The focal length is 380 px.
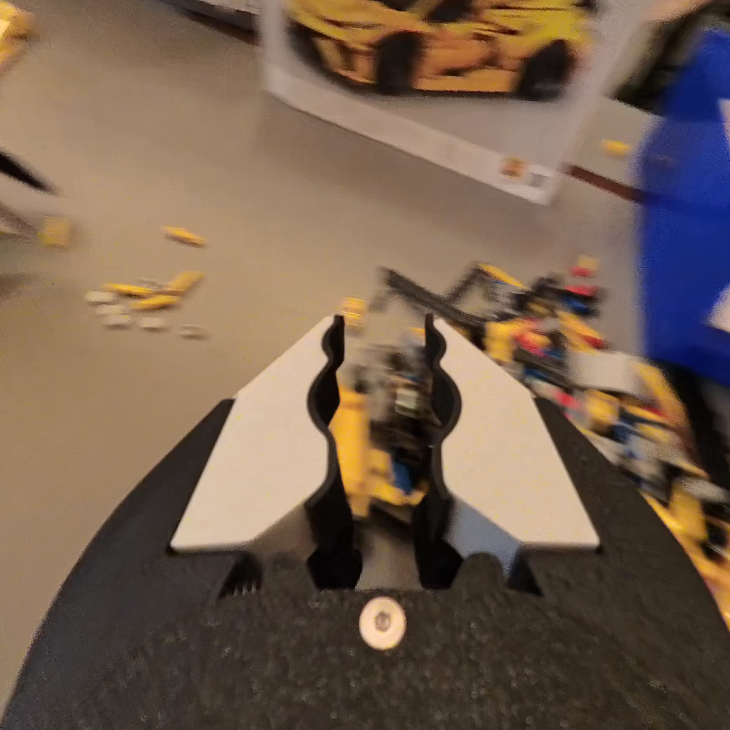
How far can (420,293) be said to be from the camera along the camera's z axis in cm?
25.3

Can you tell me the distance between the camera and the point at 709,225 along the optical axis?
22.3 centimetres

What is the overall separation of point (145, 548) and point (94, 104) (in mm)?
390

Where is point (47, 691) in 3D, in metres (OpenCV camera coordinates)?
(-0.039, 0.040, 0.050)

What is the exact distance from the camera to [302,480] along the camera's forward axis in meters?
0.07

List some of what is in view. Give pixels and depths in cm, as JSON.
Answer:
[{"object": "yellow car", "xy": [427, 43], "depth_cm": 27.3}, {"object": "blue bin", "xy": [702, 225], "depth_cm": 23.2}]

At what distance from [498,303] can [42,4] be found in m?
0.50

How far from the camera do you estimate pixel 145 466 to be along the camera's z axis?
0.20 meters

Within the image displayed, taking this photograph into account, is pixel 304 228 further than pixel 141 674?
Yes

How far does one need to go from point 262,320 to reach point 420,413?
116 millimetres

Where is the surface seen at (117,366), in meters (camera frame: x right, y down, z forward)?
(-0.137, 0.000, 0.224)

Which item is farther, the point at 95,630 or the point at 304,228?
the point at 304,228

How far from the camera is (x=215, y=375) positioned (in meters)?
0.23

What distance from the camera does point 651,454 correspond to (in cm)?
19.2

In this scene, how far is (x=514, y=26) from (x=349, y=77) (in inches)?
5.05

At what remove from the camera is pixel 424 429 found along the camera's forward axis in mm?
206

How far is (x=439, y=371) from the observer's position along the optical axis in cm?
10.2

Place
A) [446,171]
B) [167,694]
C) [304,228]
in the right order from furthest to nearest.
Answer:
[446,171], [304,228], [167,694]
